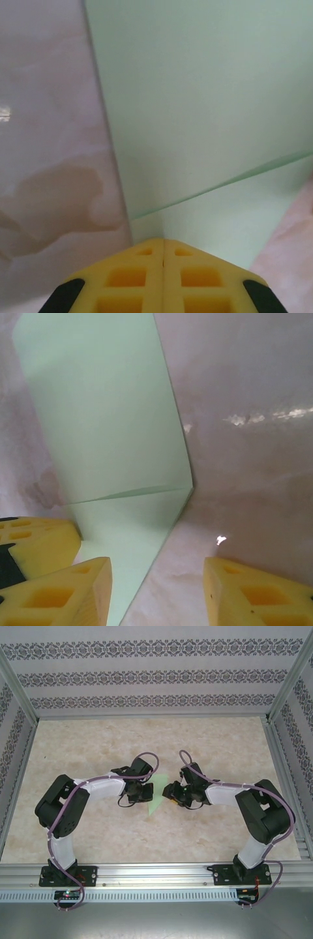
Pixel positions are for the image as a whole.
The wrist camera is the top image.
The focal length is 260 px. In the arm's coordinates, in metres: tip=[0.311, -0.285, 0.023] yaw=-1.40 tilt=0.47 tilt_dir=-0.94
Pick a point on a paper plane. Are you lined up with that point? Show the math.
Paper plane: pixel (218, 111)
Spot straight below the gripper: (157, 243)
Error right in the picture ~ 0.024 m
Error up in the picture ~ 0.051 m
Picture right, in the arm's axes = (cos(yaw), sin(yaw)) = (cos(-1.40), sin(-1.40)) = (0.170, -0.985)
Picture up, in the arm's axes = (-sin(yaw), cos(yaw)) = (0.985, 0.170)
Move = error right * picture right + error up * picture up = 0.024 * (0.170, -0.985) + 0.051 * (0.985, 0.170) = (0.054, -0.015) m
Goal = tip + move = (0.311, -0.285) + (0.054, -0.015) = (0.365, -0.300) m
Distance to move = sqrt(0.054**2 + (-0.015)**2) = 0.056 m
Lined up (within 0.02 m)? 0.056 >= 0.02, so no
